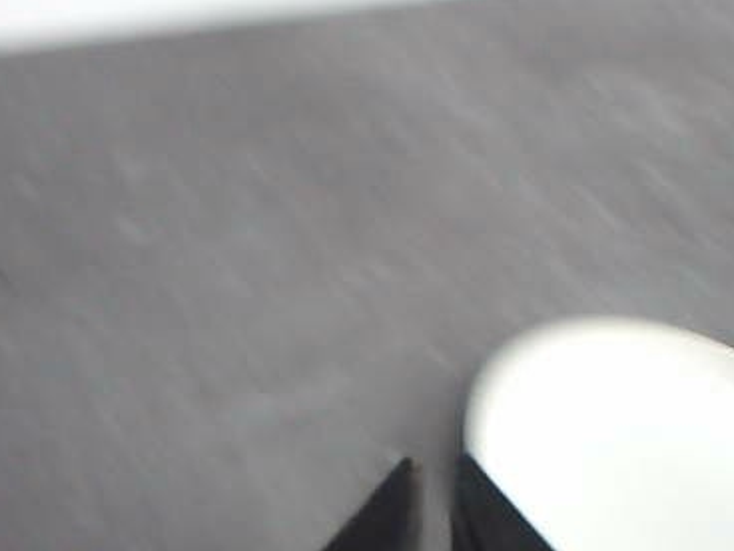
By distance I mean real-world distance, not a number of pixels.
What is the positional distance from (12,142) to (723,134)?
528 mm

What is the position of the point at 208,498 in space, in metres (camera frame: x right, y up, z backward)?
(-0.071, -0.100, -0.416)

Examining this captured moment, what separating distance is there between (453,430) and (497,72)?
1.330 feet

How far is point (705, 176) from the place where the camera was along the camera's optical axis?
2.143 feet

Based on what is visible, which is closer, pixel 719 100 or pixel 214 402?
pixel 214 402

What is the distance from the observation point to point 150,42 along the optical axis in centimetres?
76.4

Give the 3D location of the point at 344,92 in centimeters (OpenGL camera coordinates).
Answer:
(-1.8, 14.5, -72.1)

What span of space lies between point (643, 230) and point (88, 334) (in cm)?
35.3

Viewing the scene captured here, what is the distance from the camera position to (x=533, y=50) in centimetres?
79.9

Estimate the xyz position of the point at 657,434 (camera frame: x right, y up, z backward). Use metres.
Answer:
(0.146, -0.080, -0.448)

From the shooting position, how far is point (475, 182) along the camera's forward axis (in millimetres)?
634

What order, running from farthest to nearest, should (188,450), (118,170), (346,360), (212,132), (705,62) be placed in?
(705,62)
(212,132)
(118,170)
(346,360)
(188,450)

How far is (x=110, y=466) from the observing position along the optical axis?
429 millimetres

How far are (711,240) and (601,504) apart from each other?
0.249 m

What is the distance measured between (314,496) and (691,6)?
2.311ft

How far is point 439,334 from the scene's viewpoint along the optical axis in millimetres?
507

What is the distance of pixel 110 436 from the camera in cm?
44.2

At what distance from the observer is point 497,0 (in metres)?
0.883

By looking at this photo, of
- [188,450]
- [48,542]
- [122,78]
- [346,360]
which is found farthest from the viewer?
[122,78]

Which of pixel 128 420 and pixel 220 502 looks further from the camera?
pixel 128 420

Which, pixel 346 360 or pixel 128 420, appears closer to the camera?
pixel 128 420

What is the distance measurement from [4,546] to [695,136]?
0.556 metres

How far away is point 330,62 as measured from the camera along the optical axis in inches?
29.88
